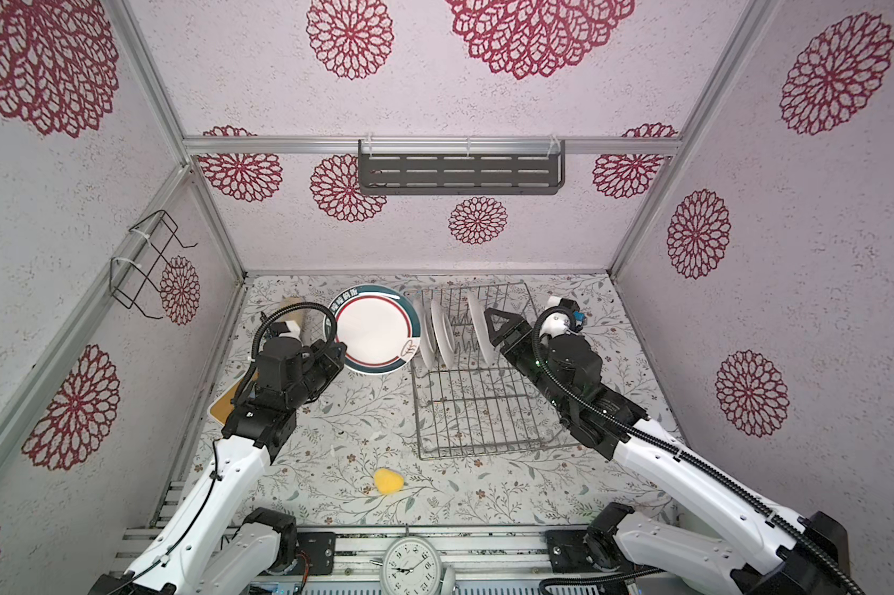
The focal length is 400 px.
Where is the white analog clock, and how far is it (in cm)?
(411, 565), 70.9 cm
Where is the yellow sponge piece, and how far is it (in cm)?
(388, 482), 82.8 cm
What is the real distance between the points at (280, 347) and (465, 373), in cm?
53.5
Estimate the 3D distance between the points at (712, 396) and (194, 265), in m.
1.290
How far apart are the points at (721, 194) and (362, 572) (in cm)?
108.1
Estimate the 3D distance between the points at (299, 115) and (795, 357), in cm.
109.1
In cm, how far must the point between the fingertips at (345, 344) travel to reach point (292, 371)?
20.4
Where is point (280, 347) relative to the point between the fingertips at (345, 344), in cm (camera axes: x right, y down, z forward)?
-6.5, -1.3, -19.5
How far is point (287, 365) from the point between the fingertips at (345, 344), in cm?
21.4
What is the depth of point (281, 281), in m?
1.212
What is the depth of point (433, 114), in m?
0.906
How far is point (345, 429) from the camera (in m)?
0.918
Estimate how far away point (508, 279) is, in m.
1.226
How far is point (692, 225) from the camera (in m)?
0.955
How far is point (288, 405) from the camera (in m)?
0.594
